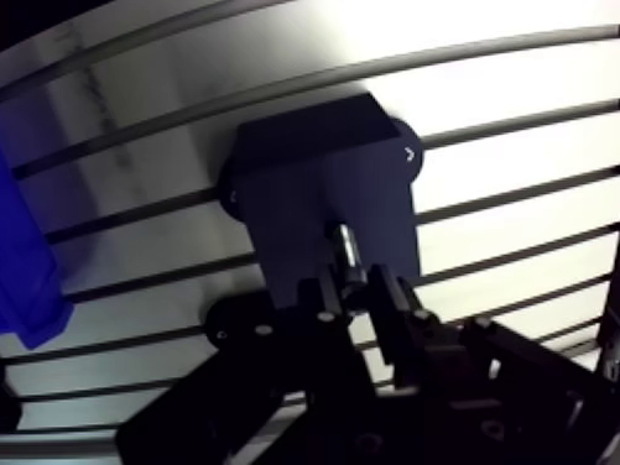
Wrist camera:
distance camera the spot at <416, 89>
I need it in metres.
That's 0.251 metres.
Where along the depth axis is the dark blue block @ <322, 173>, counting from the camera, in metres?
Approximately 0.197 metres.
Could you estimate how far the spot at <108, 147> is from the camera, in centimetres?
The camera is 25.3 centimetres from the spot at <108, 147>.
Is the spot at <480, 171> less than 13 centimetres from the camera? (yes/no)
no
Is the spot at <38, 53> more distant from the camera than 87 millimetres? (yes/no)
yes
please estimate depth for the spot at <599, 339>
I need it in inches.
Looks like 15.3 inches.
